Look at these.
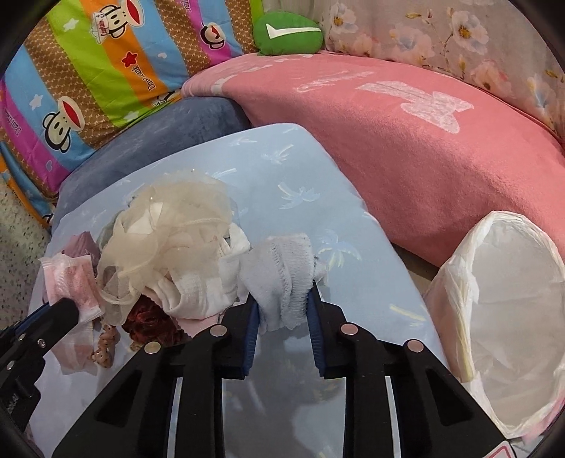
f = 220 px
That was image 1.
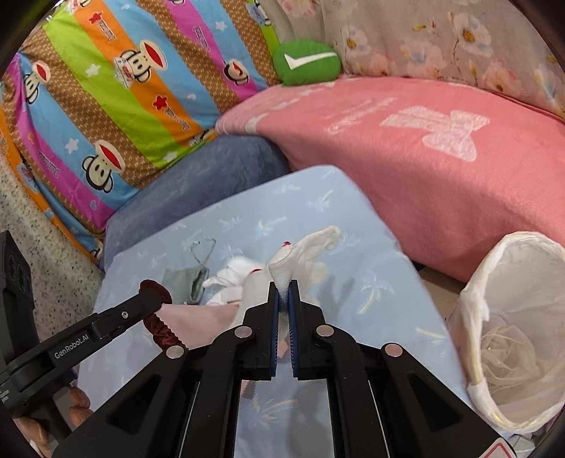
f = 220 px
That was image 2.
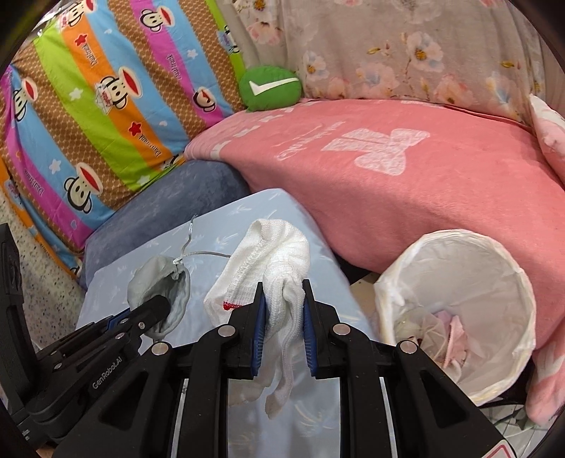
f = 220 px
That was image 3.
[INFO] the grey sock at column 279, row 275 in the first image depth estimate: 109 mm
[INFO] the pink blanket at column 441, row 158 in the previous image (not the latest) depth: 260 mm
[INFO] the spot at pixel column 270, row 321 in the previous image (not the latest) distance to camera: 86 mm
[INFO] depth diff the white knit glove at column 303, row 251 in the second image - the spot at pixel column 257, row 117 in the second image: -540 mm
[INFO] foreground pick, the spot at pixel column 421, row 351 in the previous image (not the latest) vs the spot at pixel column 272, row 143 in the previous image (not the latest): the spot at pixel column 421, row 351 in the previous image (not the latest)
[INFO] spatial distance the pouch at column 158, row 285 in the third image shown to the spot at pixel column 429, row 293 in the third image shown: 426 mm
